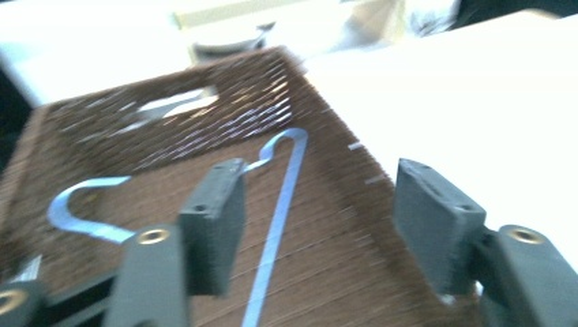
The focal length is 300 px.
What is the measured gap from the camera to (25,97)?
1.005m

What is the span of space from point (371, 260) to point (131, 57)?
4.346ft

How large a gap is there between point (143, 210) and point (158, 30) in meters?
1.128

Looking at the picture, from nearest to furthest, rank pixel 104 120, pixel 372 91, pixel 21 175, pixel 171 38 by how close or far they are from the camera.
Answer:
pixel 21 175 < pixel 104 120 < pixel 372 91 < pixel 171 38

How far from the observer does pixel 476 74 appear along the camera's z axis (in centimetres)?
48.4

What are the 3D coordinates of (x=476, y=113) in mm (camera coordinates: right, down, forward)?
(265, -71, 416)

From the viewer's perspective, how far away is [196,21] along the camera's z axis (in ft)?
4.169

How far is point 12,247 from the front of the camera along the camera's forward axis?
21.1 cm

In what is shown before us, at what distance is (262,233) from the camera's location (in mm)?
307

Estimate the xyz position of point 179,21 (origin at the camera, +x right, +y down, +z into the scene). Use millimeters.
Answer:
(-461, -598, 1233)

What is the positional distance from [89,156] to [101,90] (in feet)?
0.270

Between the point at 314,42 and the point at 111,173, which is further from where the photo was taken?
the point at 314,42

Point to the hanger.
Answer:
(276, 225)

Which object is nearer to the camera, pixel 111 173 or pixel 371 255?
pixel 371 255

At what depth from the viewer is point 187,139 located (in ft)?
1.221

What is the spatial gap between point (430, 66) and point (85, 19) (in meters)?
1.215

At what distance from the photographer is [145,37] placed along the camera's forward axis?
47.66 inches

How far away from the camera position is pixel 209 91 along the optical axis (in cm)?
34.4
